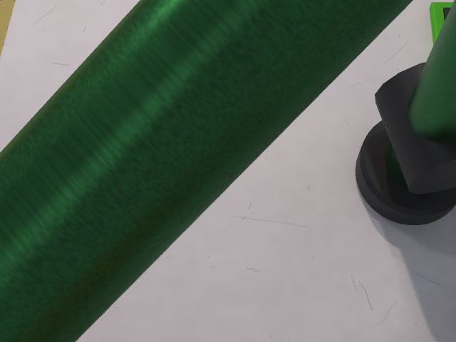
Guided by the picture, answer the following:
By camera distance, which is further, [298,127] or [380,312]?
[298,127]

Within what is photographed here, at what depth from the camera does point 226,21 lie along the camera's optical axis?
0.660 ft

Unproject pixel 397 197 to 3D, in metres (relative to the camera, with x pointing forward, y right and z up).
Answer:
(0.664, 0.144, -0.023)

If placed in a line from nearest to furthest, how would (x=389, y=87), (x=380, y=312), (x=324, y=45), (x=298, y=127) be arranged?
(x=324, y=45) → (x=389, y=87) → (x=380, y=312) → (x=298, y=127)

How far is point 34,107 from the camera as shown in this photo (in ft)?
2.414

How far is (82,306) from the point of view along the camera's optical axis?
224 millimetres

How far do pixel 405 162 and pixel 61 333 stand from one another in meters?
0.414

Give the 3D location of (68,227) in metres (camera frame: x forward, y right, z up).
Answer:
(0.212, -0.044, -0.015)

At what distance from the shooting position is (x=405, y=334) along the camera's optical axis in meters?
0.657

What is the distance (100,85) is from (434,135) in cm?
39.9

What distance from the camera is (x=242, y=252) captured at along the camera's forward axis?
68.3cm

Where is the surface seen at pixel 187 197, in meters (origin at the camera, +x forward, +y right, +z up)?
(0.217, -0.011, -0.007)

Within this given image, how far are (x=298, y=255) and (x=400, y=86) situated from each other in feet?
0.582

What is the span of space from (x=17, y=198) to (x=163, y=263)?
1.545ft

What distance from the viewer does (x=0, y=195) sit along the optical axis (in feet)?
0.715

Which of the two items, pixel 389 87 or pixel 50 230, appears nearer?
pixel 50 230

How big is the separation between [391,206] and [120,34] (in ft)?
1.590

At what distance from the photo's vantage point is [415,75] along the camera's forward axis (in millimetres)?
591

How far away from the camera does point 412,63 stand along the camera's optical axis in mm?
752

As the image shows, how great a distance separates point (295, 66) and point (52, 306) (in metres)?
0.095

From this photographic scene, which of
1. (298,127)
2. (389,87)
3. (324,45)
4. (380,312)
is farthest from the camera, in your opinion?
(298,127)

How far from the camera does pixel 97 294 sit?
22.5 centimetres

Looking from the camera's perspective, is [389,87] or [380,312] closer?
[389,87]
